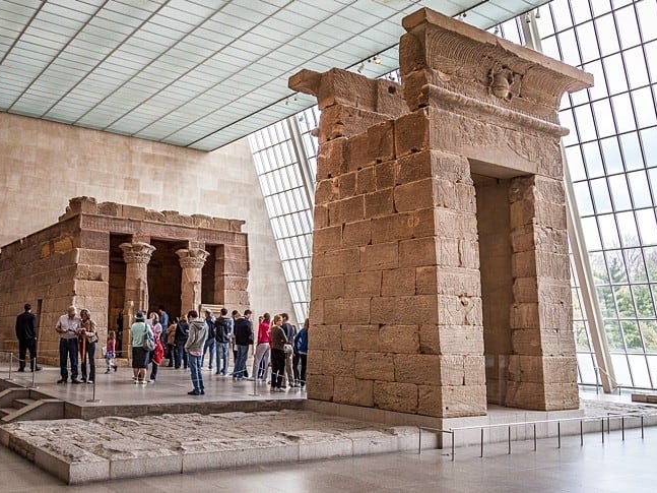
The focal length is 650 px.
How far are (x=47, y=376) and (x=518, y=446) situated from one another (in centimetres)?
997

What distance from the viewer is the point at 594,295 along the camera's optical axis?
20.5 m

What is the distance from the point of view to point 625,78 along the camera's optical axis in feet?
61.8

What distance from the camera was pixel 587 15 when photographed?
18979 millimetres

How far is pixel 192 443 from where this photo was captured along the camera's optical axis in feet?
22.8

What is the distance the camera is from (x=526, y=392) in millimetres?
10369

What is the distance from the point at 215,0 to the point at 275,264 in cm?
1839

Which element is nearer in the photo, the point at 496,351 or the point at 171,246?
the point at 496,351

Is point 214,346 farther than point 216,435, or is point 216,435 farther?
point 214,346

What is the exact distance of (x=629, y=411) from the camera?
39.4 feet

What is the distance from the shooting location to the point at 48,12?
18.2 m

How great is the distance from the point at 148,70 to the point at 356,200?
14.6 metres

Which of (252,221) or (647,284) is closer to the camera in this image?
(647,284)

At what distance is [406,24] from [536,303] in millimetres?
4745

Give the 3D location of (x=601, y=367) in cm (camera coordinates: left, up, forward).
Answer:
(-861, -381, 2058)

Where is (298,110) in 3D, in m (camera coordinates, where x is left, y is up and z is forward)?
(1.29, 5.76, 27.56)

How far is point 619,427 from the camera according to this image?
1050cm

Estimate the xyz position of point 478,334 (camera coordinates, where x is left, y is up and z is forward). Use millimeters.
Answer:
(-2173, -1277, 9426)

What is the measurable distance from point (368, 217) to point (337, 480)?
16.3 ft

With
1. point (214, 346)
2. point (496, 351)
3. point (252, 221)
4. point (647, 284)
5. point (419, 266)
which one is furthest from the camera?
point (252, 221)

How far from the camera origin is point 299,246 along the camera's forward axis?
33.5 m

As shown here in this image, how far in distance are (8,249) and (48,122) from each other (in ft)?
24.7

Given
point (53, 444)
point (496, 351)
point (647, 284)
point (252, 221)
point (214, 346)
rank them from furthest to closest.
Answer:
1. point (252, 221)
2. point (647, 284)
3. point (214, 346)
4. point (496, 351)
5. point (53, 444)
